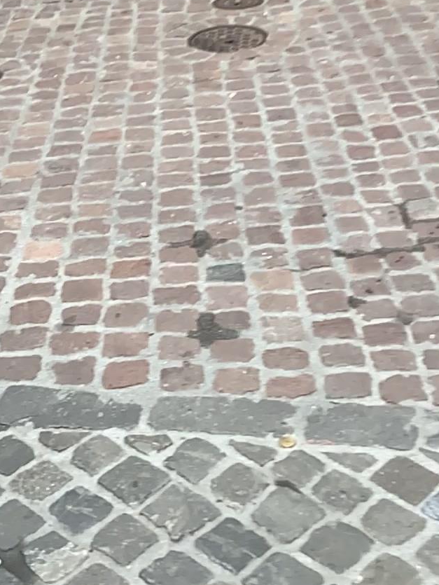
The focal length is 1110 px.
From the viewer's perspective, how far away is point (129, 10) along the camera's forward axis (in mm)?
4510

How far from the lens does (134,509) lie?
6.33ft

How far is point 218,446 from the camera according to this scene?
2057 millimetres

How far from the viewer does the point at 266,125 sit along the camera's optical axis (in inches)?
133

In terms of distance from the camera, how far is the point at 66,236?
9.24 feet

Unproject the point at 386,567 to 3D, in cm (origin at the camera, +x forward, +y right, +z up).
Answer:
(179, 27, -44)

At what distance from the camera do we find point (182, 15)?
440cm

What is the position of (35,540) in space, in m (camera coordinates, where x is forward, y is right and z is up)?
(1.88, -0.31, -0.42)

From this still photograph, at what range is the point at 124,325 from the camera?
2432 mm

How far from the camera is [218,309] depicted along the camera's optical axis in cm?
247

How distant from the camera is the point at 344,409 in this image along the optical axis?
7.01 ft
